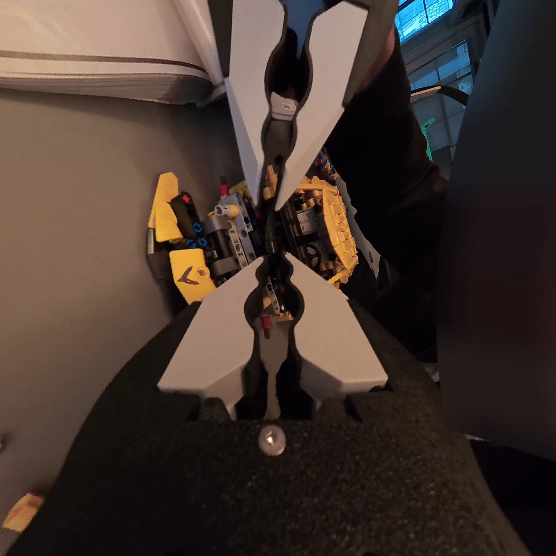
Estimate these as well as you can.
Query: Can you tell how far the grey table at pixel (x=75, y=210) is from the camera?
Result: It's about 10.1 centimeters away.
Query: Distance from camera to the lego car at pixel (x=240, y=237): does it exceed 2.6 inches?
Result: yes
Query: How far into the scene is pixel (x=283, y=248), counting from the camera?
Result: Roughly 17.2 centimeters from the viewpoint.
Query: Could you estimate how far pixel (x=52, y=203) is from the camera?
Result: Roughly 9.5 centimeters from the viewpoint.
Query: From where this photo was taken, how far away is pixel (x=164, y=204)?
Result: 12.2 centimeters or so.
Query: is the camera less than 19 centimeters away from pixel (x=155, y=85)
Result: yes
